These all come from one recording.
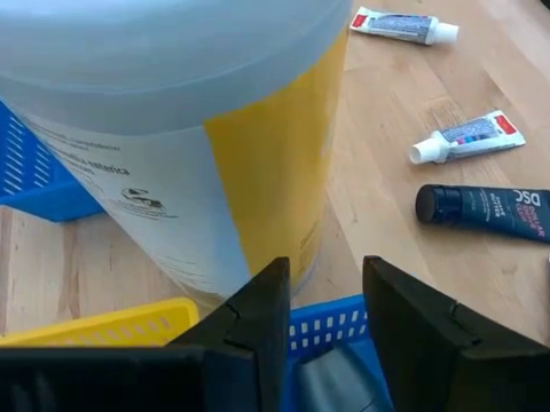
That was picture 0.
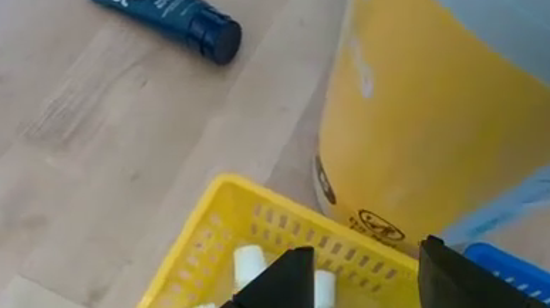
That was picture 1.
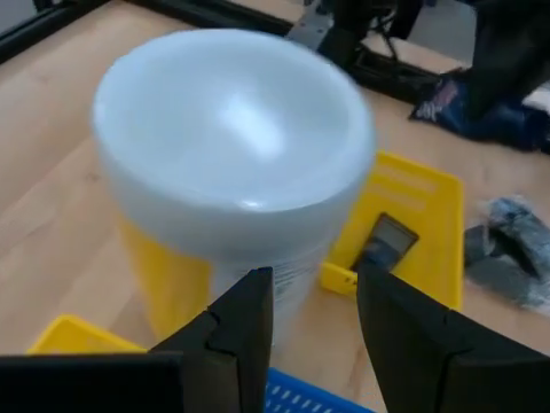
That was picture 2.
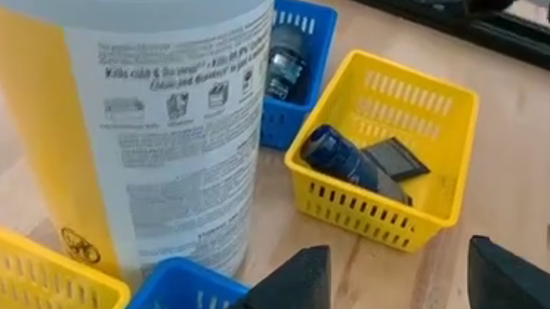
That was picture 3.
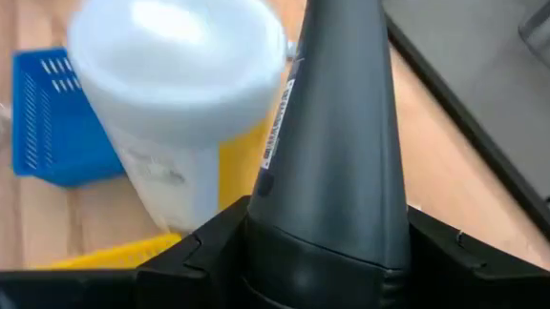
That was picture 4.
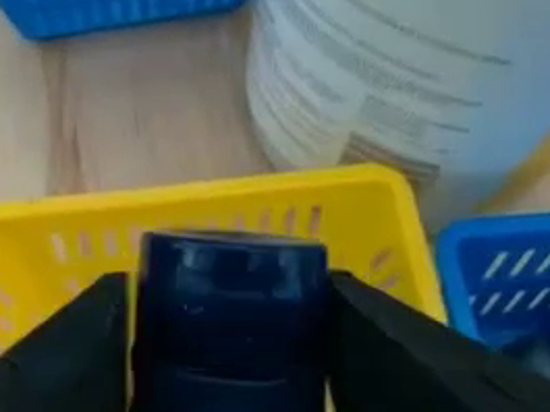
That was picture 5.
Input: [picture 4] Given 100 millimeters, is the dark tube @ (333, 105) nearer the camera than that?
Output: yes
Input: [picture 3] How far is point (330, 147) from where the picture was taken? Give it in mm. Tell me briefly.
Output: The distance between the lens and point (330, 147) is 294 millimeters.
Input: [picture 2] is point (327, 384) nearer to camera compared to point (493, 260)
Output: yes
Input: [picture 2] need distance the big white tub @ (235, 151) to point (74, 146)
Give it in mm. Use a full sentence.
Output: The Euclidean distance from the big white tub @ (235, 151) to point (74, 146) measures 330 millimeters.
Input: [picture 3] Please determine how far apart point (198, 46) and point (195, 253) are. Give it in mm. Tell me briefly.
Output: As the crow flies, point (198, 46) to point (195, 253) is 120 millimeters.
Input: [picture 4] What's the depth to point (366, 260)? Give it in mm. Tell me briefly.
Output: The photo places point (366, 260) at a depth of 64 millimeters.
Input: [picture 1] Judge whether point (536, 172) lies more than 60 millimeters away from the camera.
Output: yes
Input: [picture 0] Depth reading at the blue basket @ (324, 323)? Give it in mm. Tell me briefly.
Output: The depth at the blue basket @ (324, 323) is 194 millimeters.
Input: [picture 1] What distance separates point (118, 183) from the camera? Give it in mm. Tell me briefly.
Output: Point (118, 183) is at a depth of 268 millimeters.
